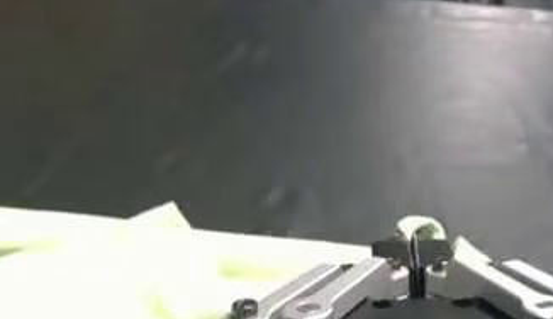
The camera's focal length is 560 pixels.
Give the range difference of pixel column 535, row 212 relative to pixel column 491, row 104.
Approximately -8.4 cm.
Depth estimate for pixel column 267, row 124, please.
About 32.1 cm from the camera.
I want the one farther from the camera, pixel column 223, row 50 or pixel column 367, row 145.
It's pixel column 223, row 50.
